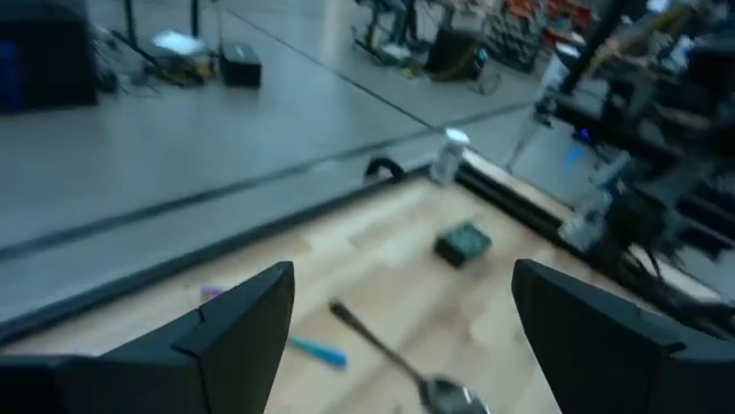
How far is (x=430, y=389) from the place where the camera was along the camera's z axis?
1.280ft

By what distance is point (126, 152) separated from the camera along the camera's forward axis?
2.025 m

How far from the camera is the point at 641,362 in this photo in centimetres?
6.2

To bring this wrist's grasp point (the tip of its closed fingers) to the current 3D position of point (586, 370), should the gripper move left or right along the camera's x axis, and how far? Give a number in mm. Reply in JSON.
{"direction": "right", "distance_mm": 34}

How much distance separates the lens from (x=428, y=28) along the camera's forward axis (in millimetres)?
5073

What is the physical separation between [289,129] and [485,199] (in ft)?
7.142

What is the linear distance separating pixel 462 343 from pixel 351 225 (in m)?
0.240

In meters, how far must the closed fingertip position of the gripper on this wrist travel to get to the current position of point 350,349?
0.339

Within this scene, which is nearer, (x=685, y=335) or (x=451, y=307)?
(x=685, y=335)

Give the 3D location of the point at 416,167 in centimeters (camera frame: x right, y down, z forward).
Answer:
(9.4, -8.9, 77.1)

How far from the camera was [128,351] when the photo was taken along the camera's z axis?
5.9 cm

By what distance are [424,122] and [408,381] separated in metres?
3.233

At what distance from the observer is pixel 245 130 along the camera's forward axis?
8.346 ft

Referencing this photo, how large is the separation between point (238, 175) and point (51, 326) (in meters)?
1.839

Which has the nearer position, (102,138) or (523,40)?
(102,138)

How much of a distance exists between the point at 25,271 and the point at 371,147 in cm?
202.8

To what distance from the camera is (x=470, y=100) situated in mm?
4380

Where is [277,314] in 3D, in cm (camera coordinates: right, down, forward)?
(-2.3, 2.5, 9.1)

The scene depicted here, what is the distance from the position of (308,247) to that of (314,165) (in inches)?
75.62

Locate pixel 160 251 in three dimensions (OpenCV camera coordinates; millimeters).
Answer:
(-882, 170, 1548)

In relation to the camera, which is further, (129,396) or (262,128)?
(262,128)

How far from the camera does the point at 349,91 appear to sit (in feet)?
11.910

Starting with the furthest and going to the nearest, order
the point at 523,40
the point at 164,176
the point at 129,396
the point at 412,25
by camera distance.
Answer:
the point at 523,40
the point at 412,25
the point at 164,176
the point at 129,396

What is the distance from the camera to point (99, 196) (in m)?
1.720

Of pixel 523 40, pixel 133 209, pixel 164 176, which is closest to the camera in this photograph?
pixel 133 209

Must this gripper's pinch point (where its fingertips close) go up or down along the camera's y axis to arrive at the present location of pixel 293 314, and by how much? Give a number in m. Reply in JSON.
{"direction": "down", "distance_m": 0.103}

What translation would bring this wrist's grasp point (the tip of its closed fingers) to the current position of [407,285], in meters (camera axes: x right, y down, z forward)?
(0.040, 0.085, 0.408)
